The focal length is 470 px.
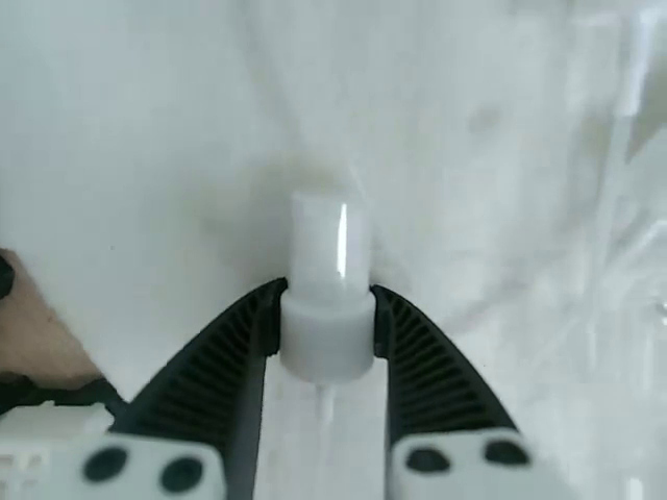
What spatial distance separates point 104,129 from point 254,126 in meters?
0.042

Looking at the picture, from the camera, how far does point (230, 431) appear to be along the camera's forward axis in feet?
0.283

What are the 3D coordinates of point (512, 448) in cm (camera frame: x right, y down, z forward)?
(2.8, 3.4, 8.0)

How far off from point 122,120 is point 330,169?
0.191ft

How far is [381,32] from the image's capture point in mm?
117

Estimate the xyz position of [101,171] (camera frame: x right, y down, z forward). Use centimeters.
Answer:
(-6.9, -2.3, 13.4)

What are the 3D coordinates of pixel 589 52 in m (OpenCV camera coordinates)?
(0.061, -0.049, 0.117)

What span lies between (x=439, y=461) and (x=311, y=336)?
0.175ft

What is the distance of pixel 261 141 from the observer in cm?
13.0

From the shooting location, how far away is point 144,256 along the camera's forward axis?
144mm

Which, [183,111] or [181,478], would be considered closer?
[181,478]

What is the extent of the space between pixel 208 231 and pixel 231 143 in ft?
0.092

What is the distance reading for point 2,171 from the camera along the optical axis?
0.135 meters

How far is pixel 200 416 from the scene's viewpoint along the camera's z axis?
0.292 ft

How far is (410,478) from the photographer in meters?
0.074

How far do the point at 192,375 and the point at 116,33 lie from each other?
89 mm

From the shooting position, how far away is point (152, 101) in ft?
0.416

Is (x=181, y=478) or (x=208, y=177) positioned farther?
(x=208, y=177)

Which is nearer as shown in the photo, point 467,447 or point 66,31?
point 467,447

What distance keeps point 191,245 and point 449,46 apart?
9.1cm

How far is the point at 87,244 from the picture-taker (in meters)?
0.143
